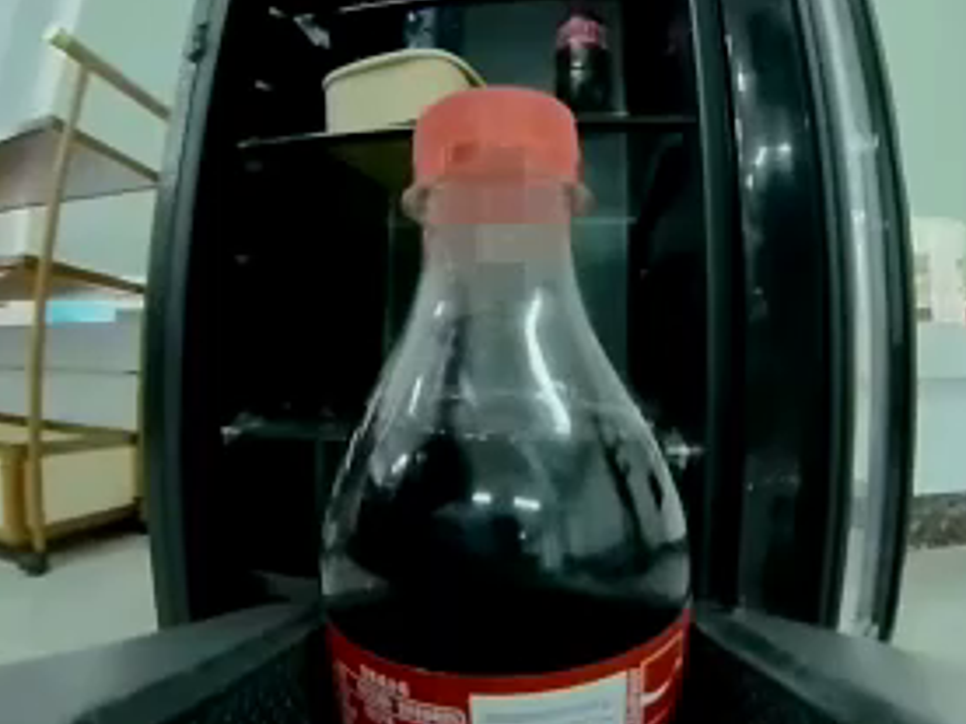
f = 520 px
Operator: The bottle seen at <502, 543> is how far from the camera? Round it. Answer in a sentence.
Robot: Measured from the camera, the bottle seen at <502, 543> is 6 cm away.
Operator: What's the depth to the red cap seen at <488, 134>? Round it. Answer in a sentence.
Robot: Measured from the camera, the red cap seen at <488, 134> is 7 cm away.
